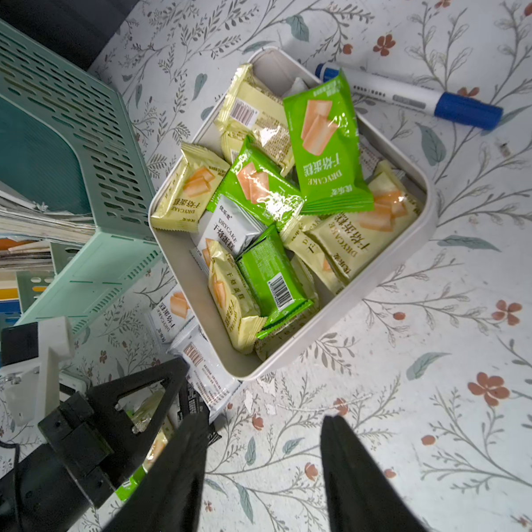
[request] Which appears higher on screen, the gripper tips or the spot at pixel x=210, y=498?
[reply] the gripper tips
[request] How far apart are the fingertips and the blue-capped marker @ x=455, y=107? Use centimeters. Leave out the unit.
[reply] 22.1
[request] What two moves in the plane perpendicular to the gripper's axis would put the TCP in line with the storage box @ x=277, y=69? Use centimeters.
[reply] 0.7 right, 11.0 up
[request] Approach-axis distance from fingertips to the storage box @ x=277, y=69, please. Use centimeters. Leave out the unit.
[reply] 23.4
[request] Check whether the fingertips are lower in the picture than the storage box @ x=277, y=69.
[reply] yes
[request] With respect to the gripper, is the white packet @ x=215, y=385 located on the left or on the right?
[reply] left
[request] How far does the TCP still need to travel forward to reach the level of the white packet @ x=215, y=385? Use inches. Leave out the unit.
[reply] 5.5
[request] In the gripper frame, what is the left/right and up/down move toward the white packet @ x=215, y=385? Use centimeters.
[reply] 5.0 left, 13.5 down
